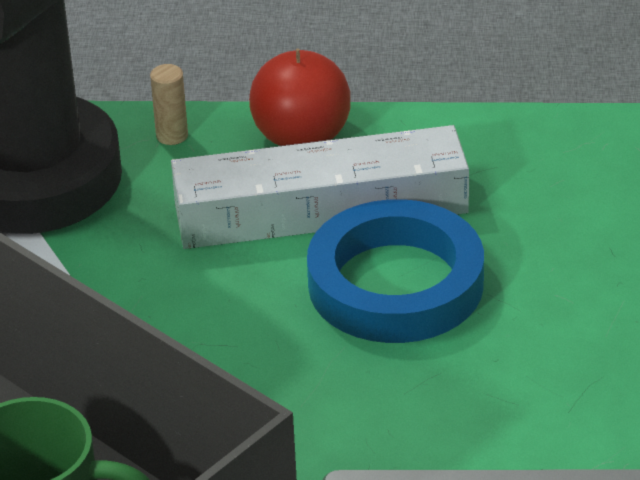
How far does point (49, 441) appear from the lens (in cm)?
134.6

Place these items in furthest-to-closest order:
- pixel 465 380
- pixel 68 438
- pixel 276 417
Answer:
pixel 465 380 → pixel 68 438 → pixel 276 417

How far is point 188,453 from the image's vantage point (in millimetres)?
1346

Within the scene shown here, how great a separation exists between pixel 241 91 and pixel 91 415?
59.71 inches

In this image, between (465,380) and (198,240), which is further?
(198,240)

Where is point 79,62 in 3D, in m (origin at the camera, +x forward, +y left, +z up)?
(2.950, 0.295, 0.218)

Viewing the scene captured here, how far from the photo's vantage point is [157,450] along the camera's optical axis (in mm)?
1369

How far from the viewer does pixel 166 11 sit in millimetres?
3029

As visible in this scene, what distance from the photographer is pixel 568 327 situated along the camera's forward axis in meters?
1.480

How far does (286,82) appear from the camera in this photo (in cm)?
158.6

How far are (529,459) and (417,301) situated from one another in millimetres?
131

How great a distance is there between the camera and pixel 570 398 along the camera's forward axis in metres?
1.432

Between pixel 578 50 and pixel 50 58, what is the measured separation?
1506mm

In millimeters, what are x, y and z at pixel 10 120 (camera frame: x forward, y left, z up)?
(1532, 197, 76)

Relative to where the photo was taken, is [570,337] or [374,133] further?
[374,133]

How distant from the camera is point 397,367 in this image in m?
1.457

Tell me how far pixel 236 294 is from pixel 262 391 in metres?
0.091
